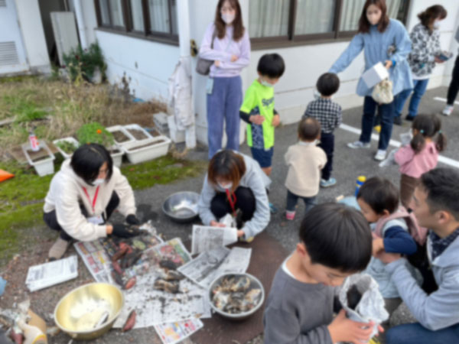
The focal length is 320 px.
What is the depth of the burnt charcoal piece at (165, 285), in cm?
251.8
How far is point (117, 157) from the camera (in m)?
4.359
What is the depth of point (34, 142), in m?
4.211
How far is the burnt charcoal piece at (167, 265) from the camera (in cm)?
275.2
